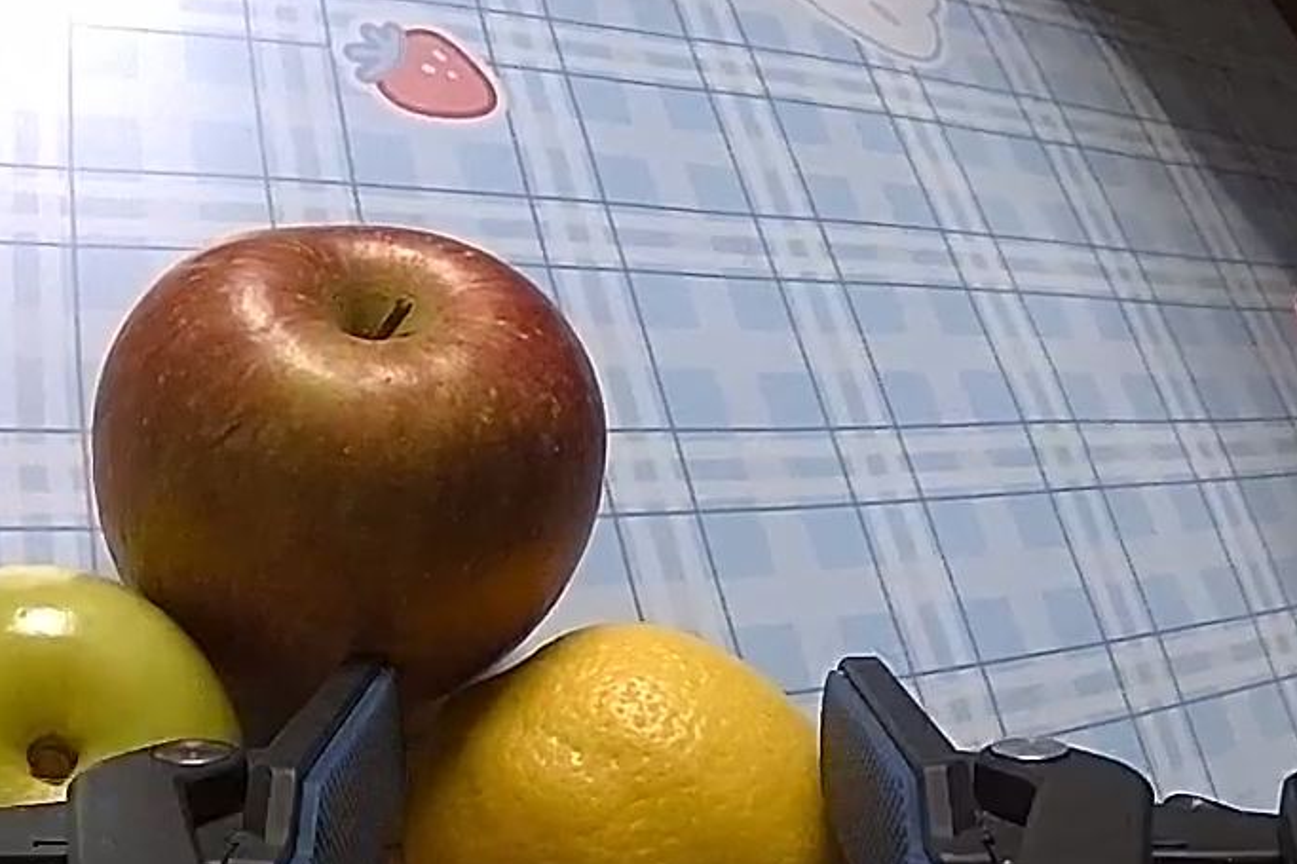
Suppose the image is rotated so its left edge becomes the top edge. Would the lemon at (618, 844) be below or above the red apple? below
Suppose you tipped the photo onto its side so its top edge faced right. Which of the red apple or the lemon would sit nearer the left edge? the lemon
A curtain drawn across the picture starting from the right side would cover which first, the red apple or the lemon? the lemon
